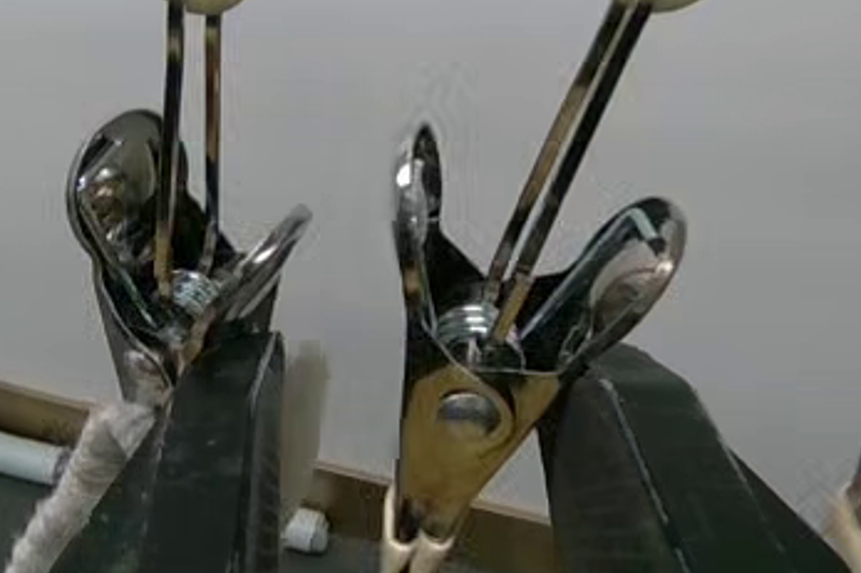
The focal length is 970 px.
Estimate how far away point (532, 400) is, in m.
0.09
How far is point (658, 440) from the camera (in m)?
0.08
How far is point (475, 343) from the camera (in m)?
0.09
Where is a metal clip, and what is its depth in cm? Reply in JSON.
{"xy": [487, 365], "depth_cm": 9.0}
